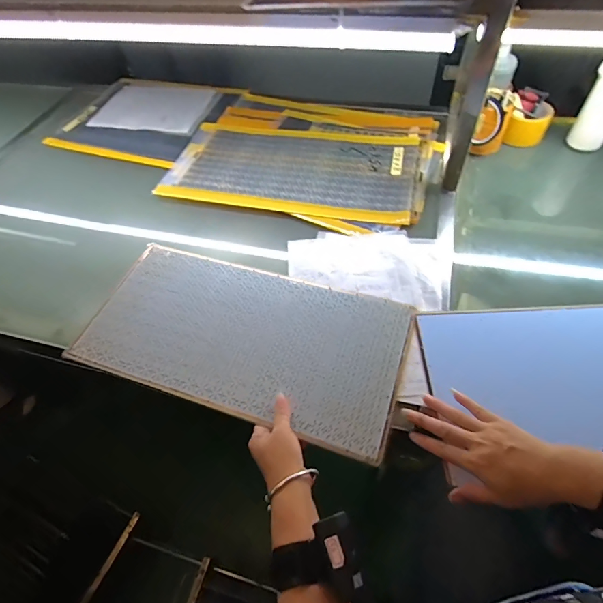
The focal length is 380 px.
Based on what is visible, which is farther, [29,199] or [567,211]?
[29,199]

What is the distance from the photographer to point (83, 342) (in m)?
0.609

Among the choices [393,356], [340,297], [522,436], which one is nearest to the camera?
[522,436]

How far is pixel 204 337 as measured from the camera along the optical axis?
0.598 m

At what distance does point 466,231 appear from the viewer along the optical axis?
0.729 meters

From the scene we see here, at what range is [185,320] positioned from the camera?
2.033ft

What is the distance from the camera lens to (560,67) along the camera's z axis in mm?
780

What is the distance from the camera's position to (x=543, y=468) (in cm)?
39.3

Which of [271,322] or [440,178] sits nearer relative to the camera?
[271,322]

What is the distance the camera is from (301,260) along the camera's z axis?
0.676 metres

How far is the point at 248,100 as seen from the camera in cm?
102.1

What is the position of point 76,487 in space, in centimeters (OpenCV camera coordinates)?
(-55.2, 45.7, 93.2)

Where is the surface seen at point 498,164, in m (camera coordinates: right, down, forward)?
(0.499, -0.346, 0.959)

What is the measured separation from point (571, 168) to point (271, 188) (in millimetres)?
698

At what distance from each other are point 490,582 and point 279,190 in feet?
2.364

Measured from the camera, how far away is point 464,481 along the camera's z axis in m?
0.451

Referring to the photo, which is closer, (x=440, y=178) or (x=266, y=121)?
(x=440, y=178)

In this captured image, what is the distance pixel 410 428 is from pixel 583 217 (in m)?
0.819

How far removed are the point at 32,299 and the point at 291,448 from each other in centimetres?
61.0

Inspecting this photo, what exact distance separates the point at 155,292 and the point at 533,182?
0.926 meters

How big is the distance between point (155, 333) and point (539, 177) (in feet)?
3.112

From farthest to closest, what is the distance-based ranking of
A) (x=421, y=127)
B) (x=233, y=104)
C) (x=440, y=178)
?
(x=233, y=104)
(x=421, y=127)
(x=440, y=178)

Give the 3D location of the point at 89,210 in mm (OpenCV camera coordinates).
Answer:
(-710, -305, 1271)
